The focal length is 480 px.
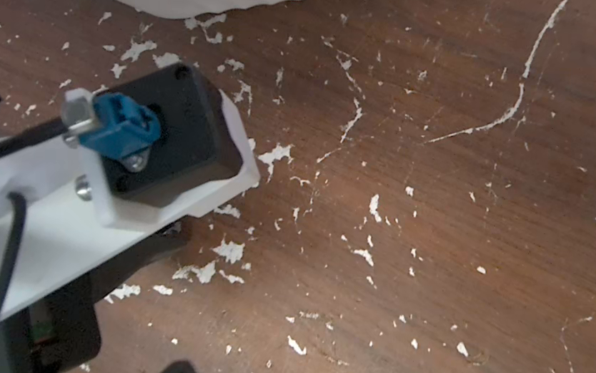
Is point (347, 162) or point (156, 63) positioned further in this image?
point (156, 63)

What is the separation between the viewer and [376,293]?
240 millimetres

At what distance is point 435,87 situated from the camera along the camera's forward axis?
23.1 centimetres

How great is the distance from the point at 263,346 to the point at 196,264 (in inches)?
2.08

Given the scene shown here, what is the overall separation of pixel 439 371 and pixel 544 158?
0.347 ft

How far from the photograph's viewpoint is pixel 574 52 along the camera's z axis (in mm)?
205

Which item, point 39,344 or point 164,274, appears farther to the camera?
point 164,274

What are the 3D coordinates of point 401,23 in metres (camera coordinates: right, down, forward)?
(0.054, -0.079, 0.238)

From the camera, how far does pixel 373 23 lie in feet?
0.80

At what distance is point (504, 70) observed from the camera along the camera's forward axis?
21.8cm

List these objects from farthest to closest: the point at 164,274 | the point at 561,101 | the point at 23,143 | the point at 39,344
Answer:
1. the point at 164,274
2. the point at 561,101
3. the point at 39,344
4. the point at 23,143

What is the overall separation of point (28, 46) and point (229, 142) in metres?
0.23

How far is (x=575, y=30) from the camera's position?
0.20 metres

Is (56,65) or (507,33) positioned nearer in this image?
(507,33)

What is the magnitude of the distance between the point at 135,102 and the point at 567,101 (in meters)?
0.18

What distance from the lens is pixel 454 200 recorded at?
0.23m

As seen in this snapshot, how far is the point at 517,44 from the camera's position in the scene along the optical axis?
0.708 ft

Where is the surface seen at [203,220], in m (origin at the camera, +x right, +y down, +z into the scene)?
(-0.046, 0.015, 0.276)

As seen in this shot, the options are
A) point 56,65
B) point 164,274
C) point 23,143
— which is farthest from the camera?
point 56,65

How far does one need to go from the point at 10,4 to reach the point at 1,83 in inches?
1.79

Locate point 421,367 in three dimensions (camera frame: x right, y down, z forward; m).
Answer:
(0.060, 0.079, 0.231)

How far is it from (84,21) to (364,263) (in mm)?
212

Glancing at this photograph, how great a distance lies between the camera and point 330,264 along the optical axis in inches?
9.82
